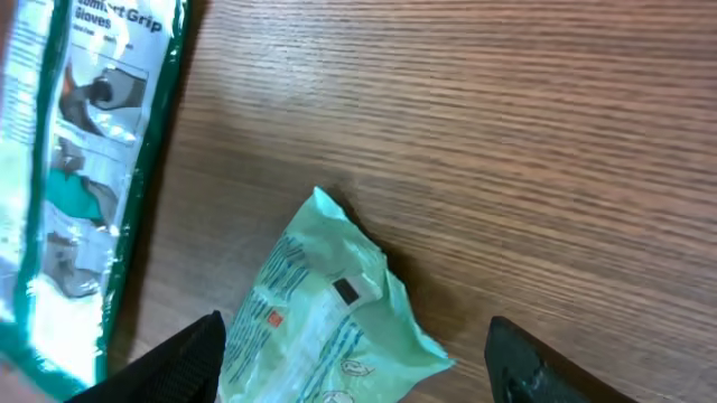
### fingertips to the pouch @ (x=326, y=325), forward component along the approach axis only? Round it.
2 cm

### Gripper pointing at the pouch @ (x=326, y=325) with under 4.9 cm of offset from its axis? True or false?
True

